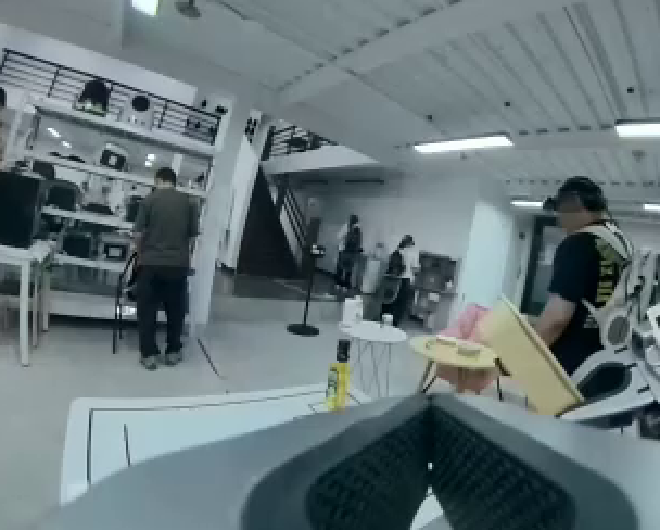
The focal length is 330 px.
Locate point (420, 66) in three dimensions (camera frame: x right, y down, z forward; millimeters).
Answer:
(711, -1740, 2480)

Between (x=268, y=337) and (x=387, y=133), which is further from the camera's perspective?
(x=387, y=133)

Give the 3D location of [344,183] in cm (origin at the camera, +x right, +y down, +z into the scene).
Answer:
(23.6, -155.0, 618.9)

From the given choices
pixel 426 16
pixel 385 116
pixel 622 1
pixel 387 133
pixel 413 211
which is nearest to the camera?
pixel 622 1

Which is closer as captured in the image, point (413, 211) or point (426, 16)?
point (426, 16)

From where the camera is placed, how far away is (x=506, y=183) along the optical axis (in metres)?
4.797

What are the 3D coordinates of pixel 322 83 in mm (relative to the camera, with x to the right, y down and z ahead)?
(-144, -1800, 3055)

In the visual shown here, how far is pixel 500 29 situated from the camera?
1687mm

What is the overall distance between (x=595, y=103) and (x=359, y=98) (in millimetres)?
2488

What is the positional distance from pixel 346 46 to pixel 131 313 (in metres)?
3.146

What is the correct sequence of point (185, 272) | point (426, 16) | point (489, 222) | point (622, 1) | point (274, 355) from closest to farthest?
1. point (622, 1)
2. point (426, 16)
3. point (185, 272)
4. point (274, 355)
5. point (489, 222)

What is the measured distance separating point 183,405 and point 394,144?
4.591 m

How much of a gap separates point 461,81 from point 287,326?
3.467 metres

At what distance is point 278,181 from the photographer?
6.742 m

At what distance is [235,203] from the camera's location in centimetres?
599.8

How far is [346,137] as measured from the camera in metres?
4.406

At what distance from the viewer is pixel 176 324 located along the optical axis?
106.87 inches

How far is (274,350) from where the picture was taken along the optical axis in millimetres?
3443

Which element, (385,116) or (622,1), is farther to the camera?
(385,116)

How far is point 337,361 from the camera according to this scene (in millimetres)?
922

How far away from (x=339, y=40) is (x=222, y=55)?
152.5 centimetres

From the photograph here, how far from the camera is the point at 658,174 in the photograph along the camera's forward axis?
106.29 inches

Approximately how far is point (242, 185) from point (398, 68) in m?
3.999
